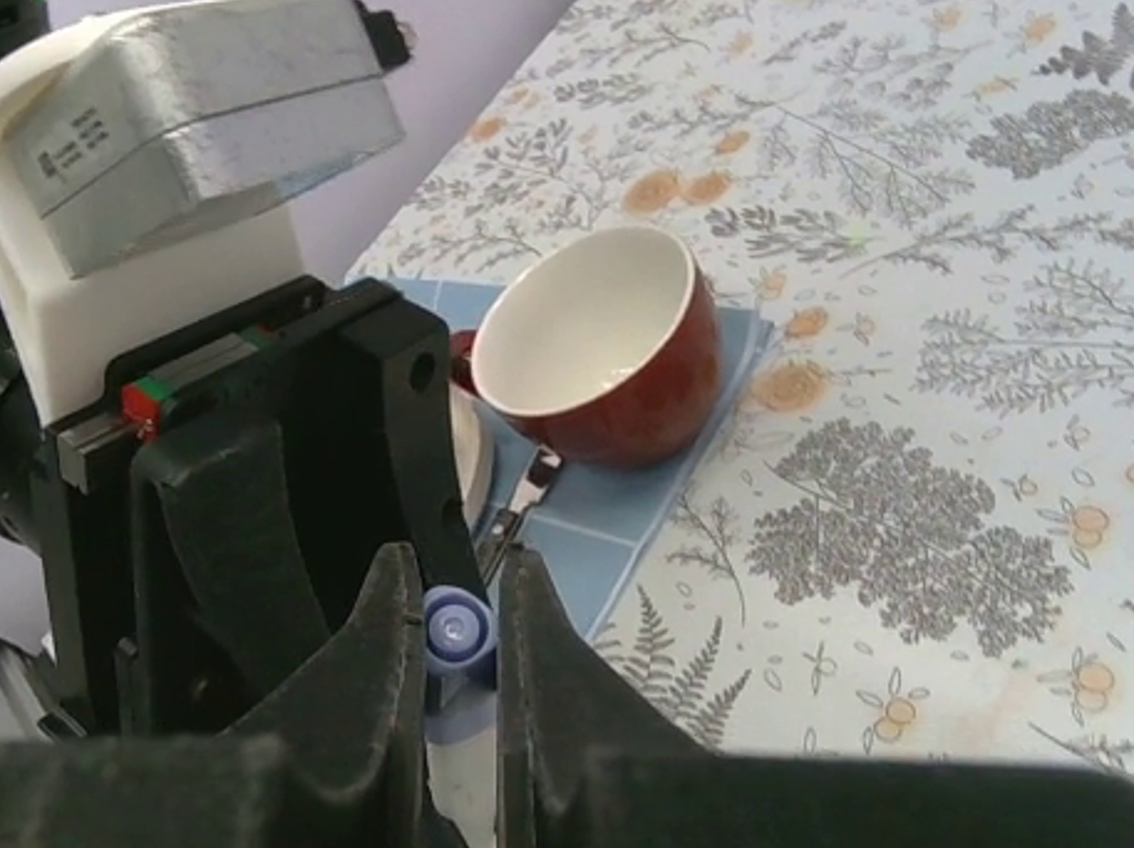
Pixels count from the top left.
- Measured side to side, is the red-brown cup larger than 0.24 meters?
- no
